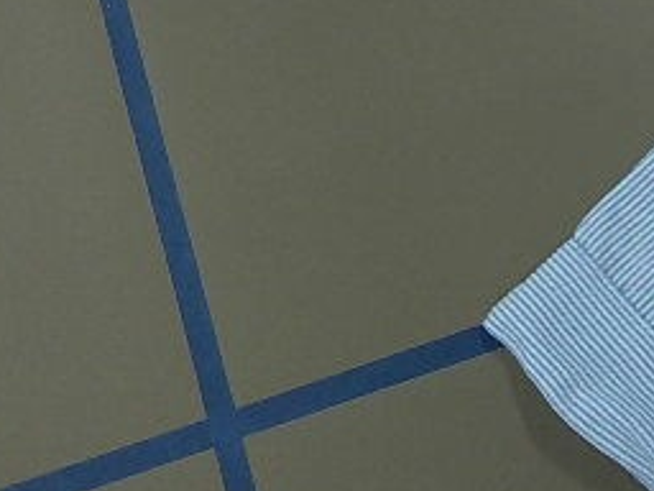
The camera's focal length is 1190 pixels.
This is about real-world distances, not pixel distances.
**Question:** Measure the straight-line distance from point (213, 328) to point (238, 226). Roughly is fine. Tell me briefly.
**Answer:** Roughly 37 mm in a straight line.

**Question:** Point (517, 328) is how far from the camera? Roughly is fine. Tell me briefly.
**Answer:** I'd say 412 mm.

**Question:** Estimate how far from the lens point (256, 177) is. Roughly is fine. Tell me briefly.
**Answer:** It's about 440 mm away.

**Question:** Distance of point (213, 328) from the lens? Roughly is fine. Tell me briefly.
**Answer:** Somewhere near 433 mm.

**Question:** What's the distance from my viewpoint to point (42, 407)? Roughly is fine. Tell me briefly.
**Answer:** Maybe 438 mm.

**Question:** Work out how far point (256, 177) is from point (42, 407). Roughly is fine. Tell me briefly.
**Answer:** The distance is about 107 mm.

